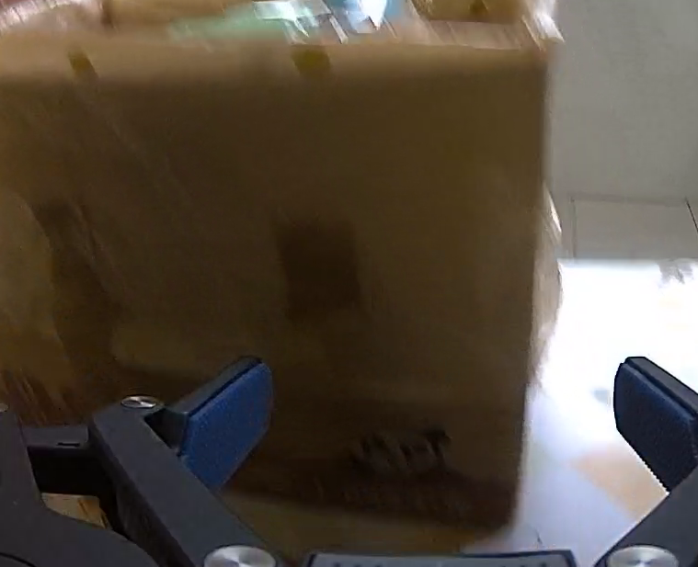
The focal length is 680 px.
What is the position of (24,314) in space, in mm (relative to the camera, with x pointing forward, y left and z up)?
(300, 154, -18)

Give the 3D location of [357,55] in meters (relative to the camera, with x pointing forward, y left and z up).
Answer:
(0.190, -0.002, 0.065)

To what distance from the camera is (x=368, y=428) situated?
0.884ft

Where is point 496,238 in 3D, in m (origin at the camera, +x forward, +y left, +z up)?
(0.212, -0.046, 0.014)

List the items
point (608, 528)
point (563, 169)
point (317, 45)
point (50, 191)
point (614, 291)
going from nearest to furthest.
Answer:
1. point (317, 45)
2. point (50, 191)
3. point (608, 528)
4. point (614, 291)
5. point (563, 169)

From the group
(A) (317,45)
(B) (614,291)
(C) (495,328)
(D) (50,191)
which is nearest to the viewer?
(A) (317,45)

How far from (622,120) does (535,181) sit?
1.479 meters

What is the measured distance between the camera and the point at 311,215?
224 mm

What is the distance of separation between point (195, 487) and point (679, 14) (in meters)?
1.598

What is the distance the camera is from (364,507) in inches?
11.87

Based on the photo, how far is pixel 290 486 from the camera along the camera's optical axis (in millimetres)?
306

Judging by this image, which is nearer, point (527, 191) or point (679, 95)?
point (527, 191)

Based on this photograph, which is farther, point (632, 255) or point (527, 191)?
point (632, 255)

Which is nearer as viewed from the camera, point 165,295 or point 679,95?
point 165,295

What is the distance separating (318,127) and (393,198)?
0.105 feet

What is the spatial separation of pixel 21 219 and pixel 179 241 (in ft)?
0.267

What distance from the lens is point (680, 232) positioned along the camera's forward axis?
1461 millimetres

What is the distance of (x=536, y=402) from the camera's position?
358 mm

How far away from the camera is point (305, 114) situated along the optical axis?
0.204 metres

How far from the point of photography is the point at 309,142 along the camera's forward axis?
8.23 inches

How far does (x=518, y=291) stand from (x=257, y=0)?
255 millimetres

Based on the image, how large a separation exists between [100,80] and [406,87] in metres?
0.107

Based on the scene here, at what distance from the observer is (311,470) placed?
0.964 feet
